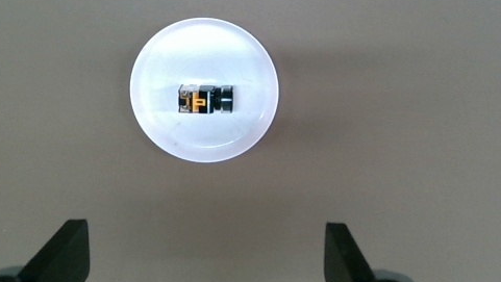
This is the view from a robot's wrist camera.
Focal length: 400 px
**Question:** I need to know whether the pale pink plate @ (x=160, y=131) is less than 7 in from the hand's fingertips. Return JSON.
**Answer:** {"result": false}

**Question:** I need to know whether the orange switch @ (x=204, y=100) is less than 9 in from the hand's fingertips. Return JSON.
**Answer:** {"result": false}

